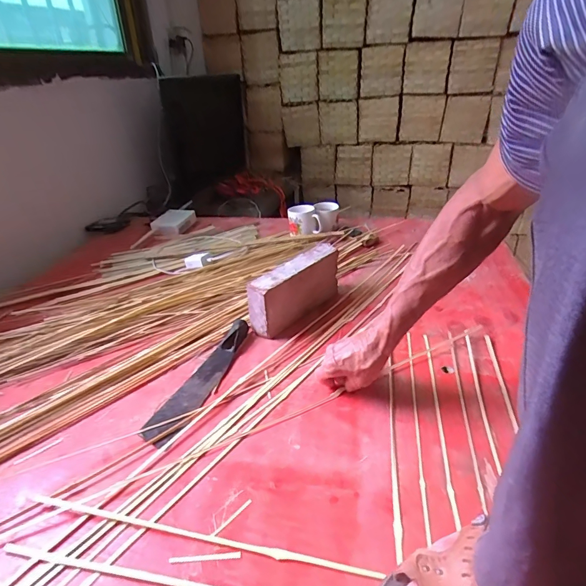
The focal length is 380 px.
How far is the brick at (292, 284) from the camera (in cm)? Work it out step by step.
Edges: (249, 318), (337, 267)
True size across the view ~ 20.5 cm
Apparent size = sqrt((337 - 249)**2 + (318 - 267)**2) = 102 px
Depth = focal length * true size / apparent size = 380 * 20.5 / 102 = 76.4 cm
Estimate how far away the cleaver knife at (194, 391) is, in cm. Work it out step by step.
Edges: (248, 325), (147, 441)
True size across the view ~ 25.5 cm
Apparent size = sqrt((248 - 147)**2 + (441 - 325)**2) = 154 px
Depth = focal length * true size / apparent size = 380 * 25.5 / 154 = 62.9 cm
